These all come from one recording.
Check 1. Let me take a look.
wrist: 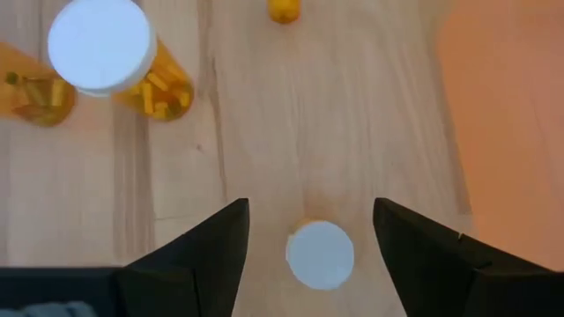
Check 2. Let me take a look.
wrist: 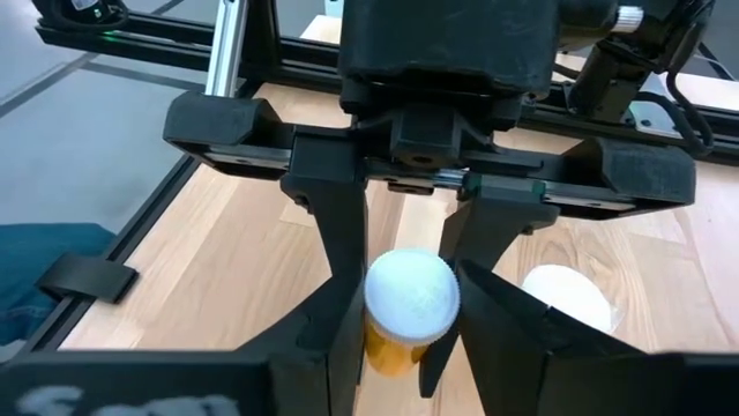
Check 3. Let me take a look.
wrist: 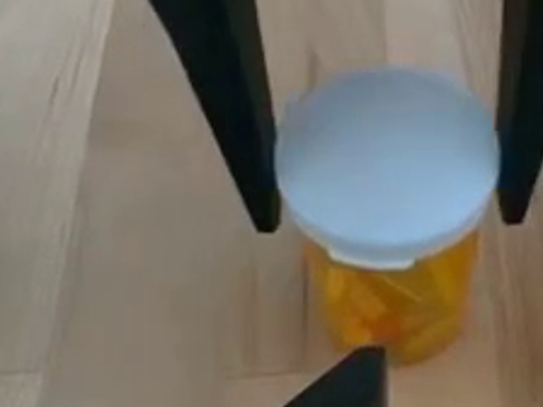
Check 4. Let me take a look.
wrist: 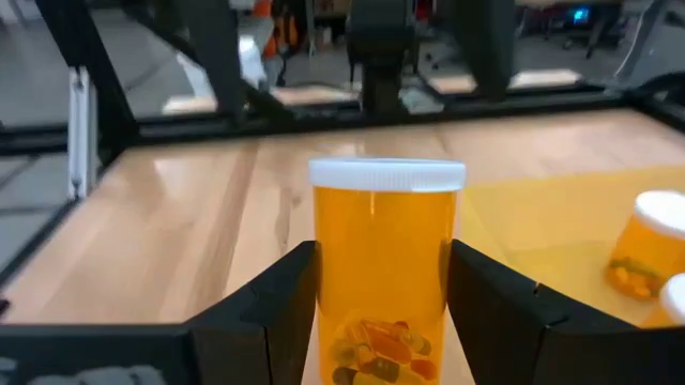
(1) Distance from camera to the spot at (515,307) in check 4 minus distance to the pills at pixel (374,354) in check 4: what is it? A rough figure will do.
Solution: -25 millimetres
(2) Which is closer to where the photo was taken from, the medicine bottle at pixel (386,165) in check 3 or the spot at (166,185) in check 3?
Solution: the medicine bottle at pixel (386,165) in check 3
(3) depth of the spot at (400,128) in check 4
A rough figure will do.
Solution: 483 millimetres
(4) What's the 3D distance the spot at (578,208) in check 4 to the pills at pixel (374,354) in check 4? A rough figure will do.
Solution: 256 millimetres
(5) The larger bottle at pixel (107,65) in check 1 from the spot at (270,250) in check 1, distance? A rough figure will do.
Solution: 128 millimetres
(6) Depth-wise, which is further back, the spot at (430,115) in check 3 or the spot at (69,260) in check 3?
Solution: the spot at (69,260) in check 3
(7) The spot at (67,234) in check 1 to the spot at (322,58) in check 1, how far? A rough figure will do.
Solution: 200 millimetres
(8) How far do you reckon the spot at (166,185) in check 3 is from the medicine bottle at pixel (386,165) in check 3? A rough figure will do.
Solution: 103 millimetres
